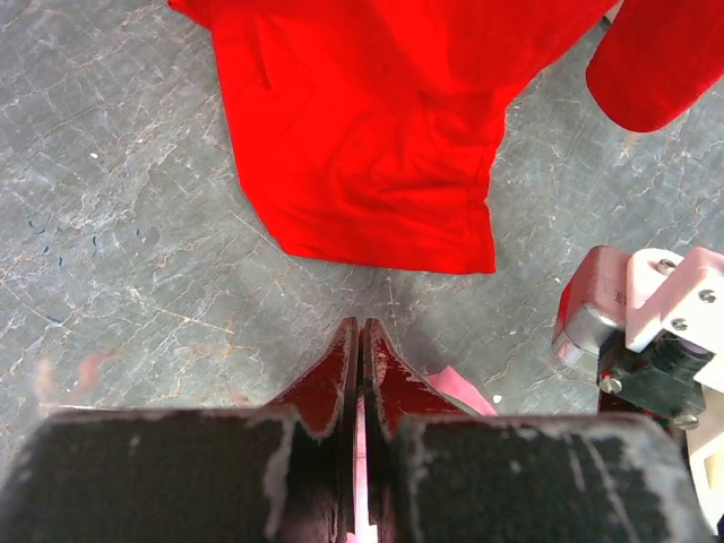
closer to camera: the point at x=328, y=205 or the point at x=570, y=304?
The point at x=570, y=304
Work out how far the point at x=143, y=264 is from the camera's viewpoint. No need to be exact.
33 cm
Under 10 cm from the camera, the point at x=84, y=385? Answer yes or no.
No
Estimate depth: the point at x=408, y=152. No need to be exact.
35 cm
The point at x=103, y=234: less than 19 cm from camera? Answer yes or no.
No
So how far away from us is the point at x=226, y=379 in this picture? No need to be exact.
33 cm
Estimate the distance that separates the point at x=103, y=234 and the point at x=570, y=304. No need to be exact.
33 cm
